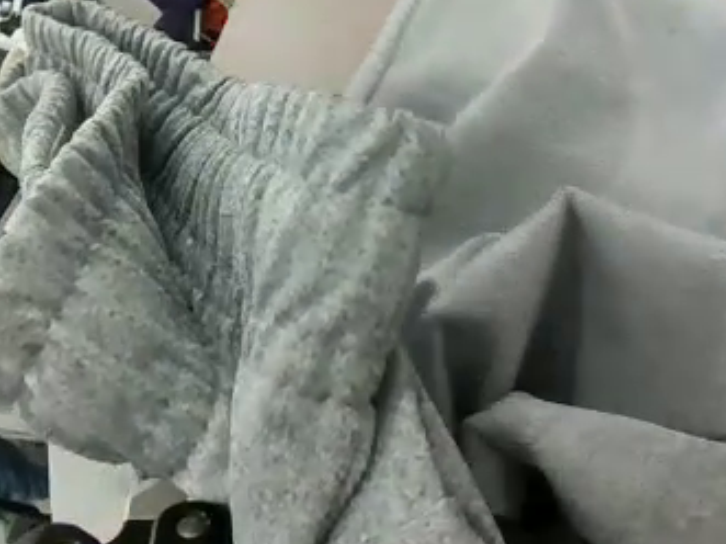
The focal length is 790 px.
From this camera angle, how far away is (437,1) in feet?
0.978

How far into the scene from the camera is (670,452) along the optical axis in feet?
0.443

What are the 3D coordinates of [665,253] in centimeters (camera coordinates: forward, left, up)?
(15.7, -6.3, 0.3)

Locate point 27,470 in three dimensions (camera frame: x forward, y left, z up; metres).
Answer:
(2.784, 1.252, -0.775)

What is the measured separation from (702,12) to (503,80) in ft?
0.237

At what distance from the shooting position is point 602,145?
0.789 ft

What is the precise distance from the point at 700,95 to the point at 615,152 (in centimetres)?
3.4

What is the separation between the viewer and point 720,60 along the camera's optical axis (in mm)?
207

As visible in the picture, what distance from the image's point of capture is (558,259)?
16.3 cm

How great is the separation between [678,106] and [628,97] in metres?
0.021

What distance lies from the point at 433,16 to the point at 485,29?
2.8cm

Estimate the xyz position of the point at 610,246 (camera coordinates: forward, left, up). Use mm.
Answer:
(161, -52, 5)

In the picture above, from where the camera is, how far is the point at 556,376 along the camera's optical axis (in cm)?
17.1

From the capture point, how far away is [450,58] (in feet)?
0.943

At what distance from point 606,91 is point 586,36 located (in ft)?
0.069

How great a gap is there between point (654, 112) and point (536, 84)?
0.147 feet

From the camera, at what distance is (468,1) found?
0.287 metres

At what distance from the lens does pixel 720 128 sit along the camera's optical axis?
202 millimetres
